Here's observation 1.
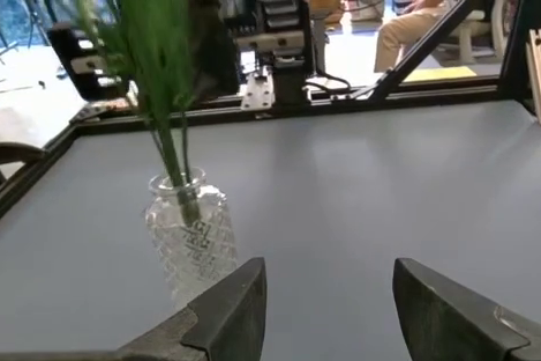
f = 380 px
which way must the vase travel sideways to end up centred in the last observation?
right
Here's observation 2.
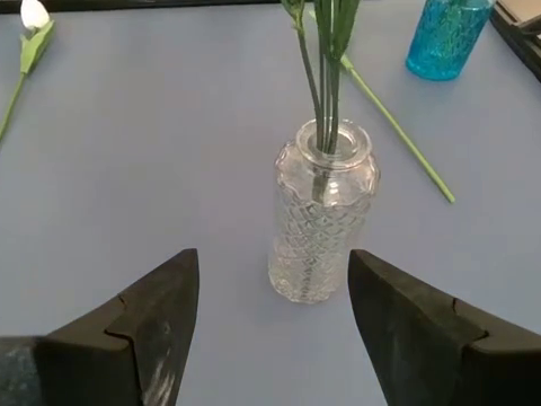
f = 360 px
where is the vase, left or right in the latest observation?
right
